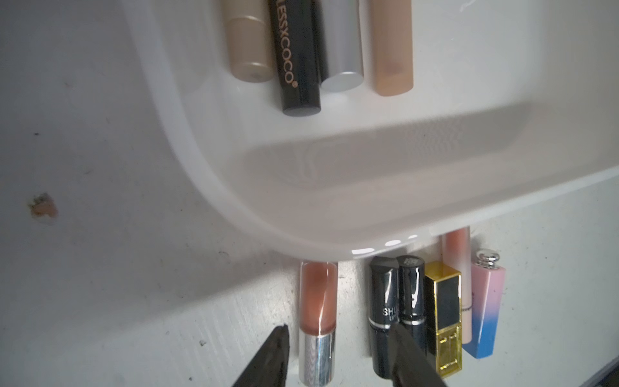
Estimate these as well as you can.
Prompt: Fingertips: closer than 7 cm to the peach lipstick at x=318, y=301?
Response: Yes.

